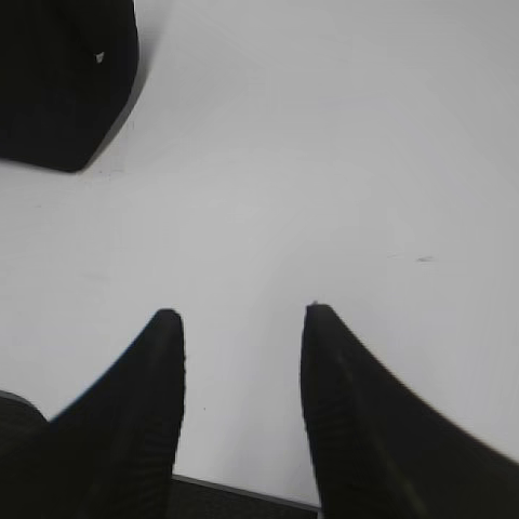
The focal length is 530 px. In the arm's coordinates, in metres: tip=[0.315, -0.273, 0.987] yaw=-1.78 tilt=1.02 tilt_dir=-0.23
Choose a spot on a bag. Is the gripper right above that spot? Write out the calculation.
Bag: pixel (36, 91)
Where the gripper would land: (229, 497)
Error right in the image ≈ -0.134 m
Error up in the image ≈ 0.246 m
Image right, in the arm's axes = (cos(yaw), sin(yaw)) = (cos(-1.78), sin(-1.78)) = (-0.208, -0.978)
Image up, in the arm's axes = (-sin(yaw), cos(yaw)) = (0.978, -0.208)
Move = error right × image right + error up × image up = -0.134 × (-0.208, -0.978) + 0.246 × (0.978, -0.208) = (0.268, 0.080) m
New position = tip + move = (0.315, -0.273) + (0.268, 0.080) = (0.583, -0.193) m
Length of the move = √(0.268² + 0.080²) = 0.280 m
Lined up (within 0.02 m)? 0.280 ≥ 0.02, so no
